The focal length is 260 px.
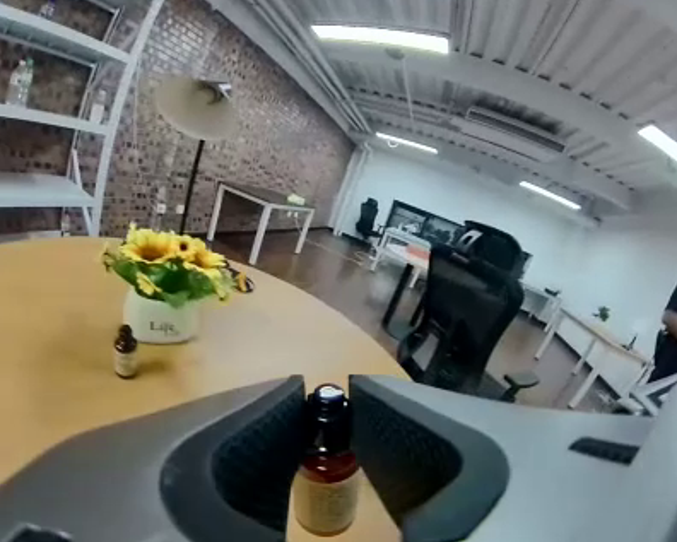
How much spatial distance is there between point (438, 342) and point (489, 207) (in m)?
4.899

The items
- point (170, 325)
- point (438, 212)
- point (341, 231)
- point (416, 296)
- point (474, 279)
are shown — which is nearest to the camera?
point (170, 325)

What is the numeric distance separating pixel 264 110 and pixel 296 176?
58.25 inches

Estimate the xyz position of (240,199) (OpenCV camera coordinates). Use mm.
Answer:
(-1321, -958, 3225)

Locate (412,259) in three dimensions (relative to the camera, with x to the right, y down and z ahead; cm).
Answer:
(67.0, -10.2, 228.6)

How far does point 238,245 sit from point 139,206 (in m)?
1.355

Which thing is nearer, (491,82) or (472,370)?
(472,370)

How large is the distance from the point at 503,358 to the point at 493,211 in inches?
129.71

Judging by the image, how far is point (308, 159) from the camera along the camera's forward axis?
4.346 m

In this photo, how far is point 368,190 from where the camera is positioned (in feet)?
17.983

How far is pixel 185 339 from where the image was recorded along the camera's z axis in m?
0.395

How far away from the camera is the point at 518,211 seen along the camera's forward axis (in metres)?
4.667

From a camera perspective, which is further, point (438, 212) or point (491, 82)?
point (438, 212)

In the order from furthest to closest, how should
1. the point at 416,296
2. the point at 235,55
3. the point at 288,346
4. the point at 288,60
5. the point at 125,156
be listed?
the point at 416,296 > the point at 288,60 > the point at 235,55 > the point at 125,156 > the point at 288,346

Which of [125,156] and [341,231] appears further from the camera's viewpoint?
[341,231]

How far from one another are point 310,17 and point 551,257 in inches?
234.91

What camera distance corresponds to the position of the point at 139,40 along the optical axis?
0.844 meters

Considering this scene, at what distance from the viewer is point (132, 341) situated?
0.273 m

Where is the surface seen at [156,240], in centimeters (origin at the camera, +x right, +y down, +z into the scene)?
(-28.0, -4.3, 34.1)

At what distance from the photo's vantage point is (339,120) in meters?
4.524

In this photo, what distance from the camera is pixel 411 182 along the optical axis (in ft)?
16.978

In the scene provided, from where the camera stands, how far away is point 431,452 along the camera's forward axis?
0.070 meters

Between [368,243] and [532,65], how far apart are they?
173.57 inches
